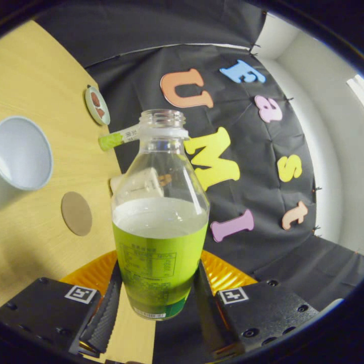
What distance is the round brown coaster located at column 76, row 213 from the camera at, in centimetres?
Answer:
27.3cm
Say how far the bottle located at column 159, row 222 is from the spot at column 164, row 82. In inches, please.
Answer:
36.8in
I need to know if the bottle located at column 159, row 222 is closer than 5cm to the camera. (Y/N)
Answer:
N
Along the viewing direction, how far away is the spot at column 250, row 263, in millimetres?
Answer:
850mm
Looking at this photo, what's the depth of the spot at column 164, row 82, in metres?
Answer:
0.739m
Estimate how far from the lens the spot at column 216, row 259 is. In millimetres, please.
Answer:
121mm
